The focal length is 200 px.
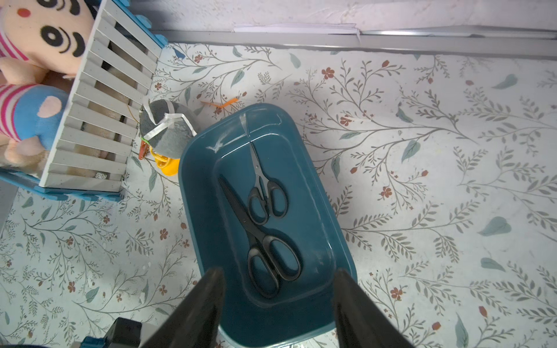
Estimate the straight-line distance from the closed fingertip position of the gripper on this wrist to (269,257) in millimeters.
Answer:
191

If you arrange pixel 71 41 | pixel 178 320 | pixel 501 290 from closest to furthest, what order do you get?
pixel 178 320 → pixel 501 290 → pixel 71 41

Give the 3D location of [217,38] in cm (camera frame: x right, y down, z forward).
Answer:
(-11.6, -24.8, 39.0)

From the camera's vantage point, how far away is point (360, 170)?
26.8 centimetres

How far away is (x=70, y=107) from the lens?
0.292 metres

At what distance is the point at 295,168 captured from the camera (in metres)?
0.288

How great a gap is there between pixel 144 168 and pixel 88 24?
0.225 meters

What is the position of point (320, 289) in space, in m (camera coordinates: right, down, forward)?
(0.059, 0.145, 0.255)

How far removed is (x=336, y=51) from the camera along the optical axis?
307mm

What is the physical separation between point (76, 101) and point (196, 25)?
241 mm

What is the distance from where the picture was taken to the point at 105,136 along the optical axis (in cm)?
34.1

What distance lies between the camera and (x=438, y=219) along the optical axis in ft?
0.781

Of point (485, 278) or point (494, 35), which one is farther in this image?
point (494, 35)

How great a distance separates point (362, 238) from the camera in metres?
0.255

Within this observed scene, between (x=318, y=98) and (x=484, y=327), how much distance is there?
32.3 centimetres

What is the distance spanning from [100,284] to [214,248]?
0.850ft

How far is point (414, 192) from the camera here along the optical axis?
0.249m

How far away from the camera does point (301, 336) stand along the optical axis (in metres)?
0.201

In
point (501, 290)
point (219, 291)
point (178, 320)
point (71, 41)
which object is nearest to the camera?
point (178, 320)

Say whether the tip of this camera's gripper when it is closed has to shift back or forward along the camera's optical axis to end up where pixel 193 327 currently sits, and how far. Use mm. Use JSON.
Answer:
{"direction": "back", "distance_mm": 26}

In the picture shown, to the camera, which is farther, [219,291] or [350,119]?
[350,119]

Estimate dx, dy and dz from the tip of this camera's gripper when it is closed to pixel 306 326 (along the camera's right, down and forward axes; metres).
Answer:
(0.033, 0.107, 0.116)

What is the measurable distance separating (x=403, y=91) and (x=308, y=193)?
0.612 ft

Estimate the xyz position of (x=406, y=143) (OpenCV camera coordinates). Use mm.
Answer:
(175, -34, 259)

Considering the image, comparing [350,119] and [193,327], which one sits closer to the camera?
[193,327]

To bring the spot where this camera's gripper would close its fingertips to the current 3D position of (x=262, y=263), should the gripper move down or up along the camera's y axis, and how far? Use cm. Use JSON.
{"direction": "down", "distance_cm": 7.4}

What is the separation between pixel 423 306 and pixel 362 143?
7.78 inches
